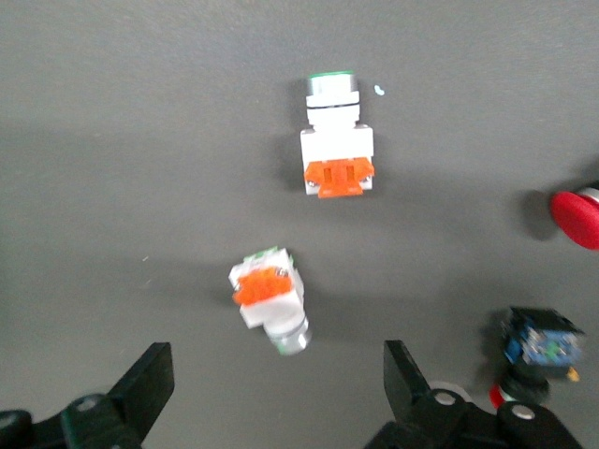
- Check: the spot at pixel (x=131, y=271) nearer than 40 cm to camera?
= Yep
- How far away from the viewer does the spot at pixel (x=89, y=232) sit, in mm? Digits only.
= 240
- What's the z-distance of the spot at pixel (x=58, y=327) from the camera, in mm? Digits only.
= 267
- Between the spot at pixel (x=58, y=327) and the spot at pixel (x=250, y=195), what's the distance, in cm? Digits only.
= 18.0
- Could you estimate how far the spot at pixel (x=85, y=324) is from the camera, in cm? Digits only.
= 26.5
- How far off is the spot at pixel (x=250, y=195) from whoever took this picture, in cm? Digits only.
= 23.0
